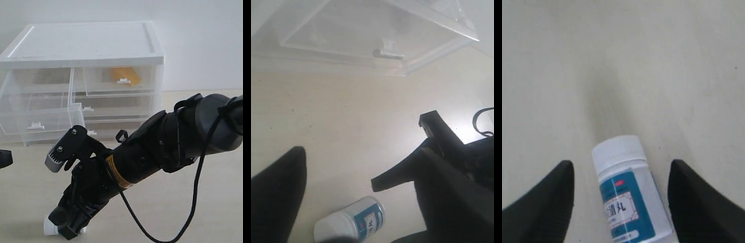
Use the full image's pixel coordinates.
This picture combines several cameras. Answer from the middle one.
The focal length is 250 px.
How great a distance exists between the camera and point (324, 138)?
12.00 inches

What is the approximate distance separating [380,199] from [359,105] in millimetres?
139

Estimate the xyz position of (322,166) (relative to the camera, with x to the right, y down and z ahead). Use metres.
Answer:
(-0.057, 0.051, 0.284)

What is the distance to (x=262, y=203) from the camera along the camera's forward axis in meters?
0.07

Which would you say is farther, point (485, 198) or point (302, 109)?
point (302, 109)

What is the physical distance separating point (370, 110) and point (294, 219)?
0.963 feet

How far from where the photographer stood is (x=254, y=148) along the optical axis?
240 mm

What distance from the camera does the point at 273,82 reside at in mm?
289

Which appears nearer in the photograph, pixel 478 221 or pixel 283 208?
pixel 478 221

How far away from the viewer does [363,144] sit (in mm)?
347

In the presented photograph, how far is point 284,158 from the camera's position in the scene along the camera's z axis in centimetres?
10.3

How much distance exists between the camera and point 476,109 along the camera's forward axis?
76.0 centimetres

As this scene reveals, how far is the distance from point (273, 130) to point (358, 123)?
13.0 centimetres

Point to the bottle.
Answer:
(354, 223)

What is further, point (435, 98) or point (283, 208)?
point (435, 98)

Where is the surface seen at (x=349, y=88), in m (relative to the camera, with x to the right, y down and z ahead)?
(-0.036, -0.051, 0.380)

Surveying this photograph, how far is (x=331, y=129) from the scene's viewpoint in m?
0.32

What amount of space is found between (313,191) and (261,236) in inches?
7.80
